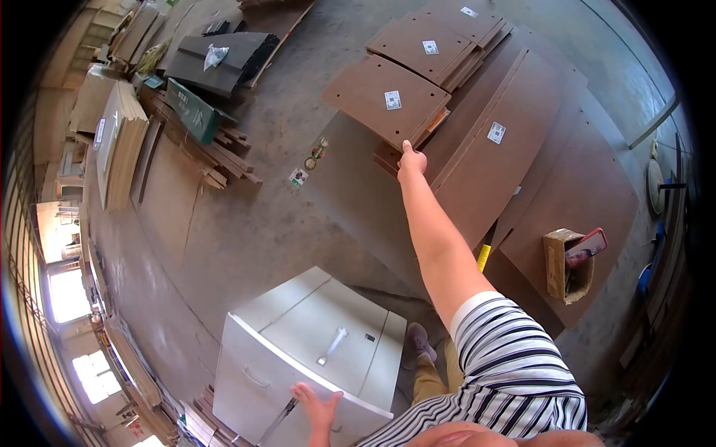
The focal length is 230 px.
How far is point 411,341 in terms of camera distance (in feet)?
3.426

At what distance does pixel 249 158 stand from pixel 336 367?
4.170 ft

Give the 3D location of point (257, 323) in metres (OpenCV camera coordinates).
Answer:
(-0.297, 0.312, 0.619)

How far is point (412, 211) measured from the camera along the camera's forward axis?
0.430 m

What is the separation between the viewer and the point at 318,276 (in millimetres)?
1049

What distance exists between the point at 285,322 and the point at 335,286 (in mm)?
413

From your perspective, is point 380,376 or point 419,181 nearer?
point 419,181

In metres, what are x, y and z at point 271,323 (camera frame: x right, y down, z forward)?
(-0.259, 0.315, 0.641)

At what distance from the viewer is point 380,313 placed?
3.354ft

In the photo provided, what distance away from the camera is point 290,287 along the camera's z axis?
870mm

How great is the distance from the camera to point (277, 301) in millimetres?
753

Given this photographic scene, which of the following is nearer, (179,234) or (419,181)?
(419,181)

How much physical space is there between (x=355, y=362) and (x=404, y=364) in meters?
0.668

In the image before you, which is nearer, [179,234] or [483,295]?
[483,295]

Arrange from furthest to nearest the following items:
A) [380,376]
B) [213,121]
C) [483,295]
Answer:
[213,121]
[380,376]
[483,295]

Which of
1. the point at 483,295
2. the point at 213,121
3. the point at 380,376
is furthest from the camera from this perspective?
the point at 213,121

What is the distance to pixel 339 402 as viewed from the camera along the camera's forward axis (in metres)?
0.472

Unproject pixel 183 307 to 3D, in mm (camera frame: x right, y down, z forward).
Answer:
(-1643, 812, 1660)

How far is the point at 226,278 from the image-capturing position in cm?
144.0

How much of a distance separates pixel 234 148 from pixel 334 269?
3.332 ft

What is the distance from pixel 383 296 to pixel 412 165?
900mm

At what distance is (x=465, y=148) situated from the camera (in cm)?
55.3

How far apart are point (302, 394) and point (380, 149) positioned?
75.6 cm
